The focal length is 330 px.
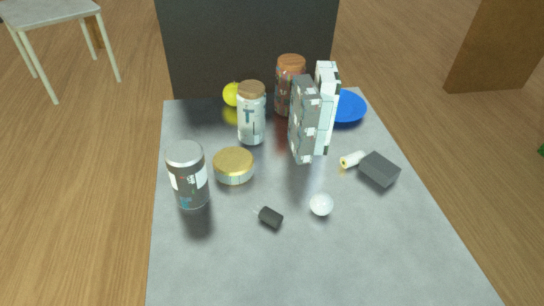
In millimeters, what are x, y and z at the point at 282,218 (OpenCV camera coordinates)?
(19, 119, 599)

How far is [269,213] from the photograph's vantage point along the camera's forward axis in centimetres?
59.5

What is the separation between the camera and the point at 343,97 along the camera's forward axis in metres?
0.897

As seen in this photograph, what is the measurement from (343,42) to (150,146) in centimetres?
175.8

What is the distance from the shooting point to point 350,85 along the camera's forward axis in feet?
7.185

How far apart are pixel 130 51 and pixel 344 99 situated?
2.051m

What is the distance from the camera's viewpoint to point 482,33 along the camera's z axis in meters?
1.877

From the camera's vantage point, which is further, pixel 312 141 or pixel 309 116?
pixel 312 141

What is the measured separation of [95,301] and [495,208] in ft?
5.444

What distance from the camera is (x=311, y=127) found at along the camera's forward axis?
2.124ft

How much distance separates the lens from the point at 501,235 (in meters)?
1.380

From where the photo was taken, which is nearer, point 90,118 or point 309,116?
point 309,116

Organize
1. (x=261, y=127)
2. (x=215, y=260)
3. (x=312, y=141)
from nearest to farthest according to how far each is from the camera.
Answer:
(x=215, y=260) < (x=312, y=141) < (x=261, y=127)

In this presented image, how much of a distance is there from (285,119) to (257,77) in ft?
1.362

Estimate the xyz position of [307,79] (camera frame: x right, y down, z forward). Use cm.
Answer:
(7.0, -14.6, 65.2)

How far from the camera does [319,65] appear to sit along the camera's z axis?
0.658 m

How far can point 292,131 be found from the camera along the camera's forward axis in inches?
28.32

